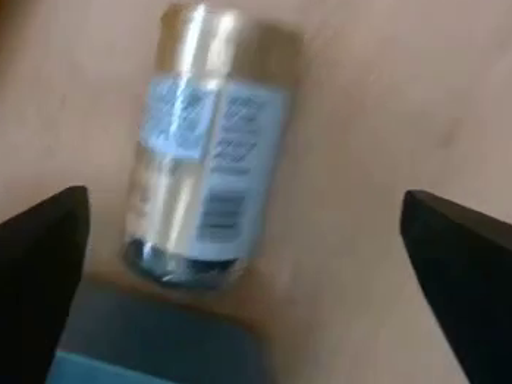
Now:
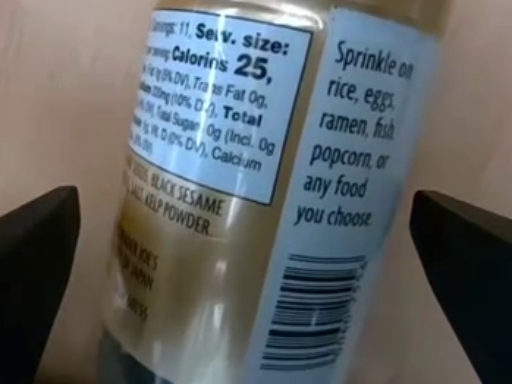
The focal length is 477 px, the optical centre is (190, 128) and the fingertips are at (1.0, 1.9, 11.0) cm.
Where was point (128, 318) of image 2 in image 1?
[138, 222]
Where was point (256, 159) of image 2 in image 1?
[192, 146]
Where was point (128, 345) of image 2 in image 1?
[137, 233]
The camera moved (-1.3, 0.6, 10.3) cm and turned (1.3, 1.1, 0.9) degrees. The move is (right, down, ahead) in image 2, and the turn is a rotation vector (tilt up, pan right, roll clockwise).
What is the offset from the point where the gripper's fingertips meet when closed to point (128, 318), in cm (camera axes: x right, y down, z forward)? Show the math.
Same point in image 1: (138, 222)
Lens distortion: small
Without the rotation = (138, 222) rotated by (-1.3, -1.1, -0.9) degrees = (130, 234)
Shift in y = 234 - 318 = -84 px
Pixels from centre = 234 - 128 = 106 px
Depth = (focal length * move down - pixels from centre * move ahead) / shift = (477 * 0.6 - 106 * 10.3) / (-84) = (286.2 - 1091.8) / (-84) = -805.6 / (-84) = 9.6 cm
Right of the camera = (x - centre x) * depth / focal length = (128 - 190) * 9.6 / 477 = -1.2 cm
Down from the camera = (y - centre y) * depth / focal length = (318 - 128) * 9.6 / 477 = 3.8 cm
Offset = (right, down, depth) - fingertips = (-1.2, 3.8, 9.6) - (1.0, 1.9, 11.0) = (-2.2, 1.9, -1.4) cm
If I closed now, would that point be between the fingertips? maybe
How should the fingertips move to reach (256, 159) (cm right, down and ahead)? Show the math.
Same point in image 1: (192, 146)
Lens distortion: small
Without the rotation = (192, 146) rotated by (-1.3, -1.1, -0.9) degrees = (183, 157)
Shift in x = 183 - 256 = -73 px
Pixels from centre = 183 - 190 = -7 px
Depth = (focal length * move right - pixels from centre * move ahead) / shift = (477 * (-1.3) - (-7) * 10.3) / (-73) = (-620.1 - (-72.1)) / (-73) = -548 / (-73) = 7.5 cm
Right of the camera = (x - centre x) * depth / focal length = (256 - 190) * 7.5 / 477 = 1.0 cm
Down from the camera = (y - centre y) * depth / focal length = (159 - 128) * 7.5 / 477 = 0.5 cm
Offset = (right, down, depth) - fingertips = (1.0, 0.5, 7.5) - (1.0, 1.9, 11.0) = (0.0, -1.4, -3.5) cm
If I closed now, would that point be between the fingertips? no
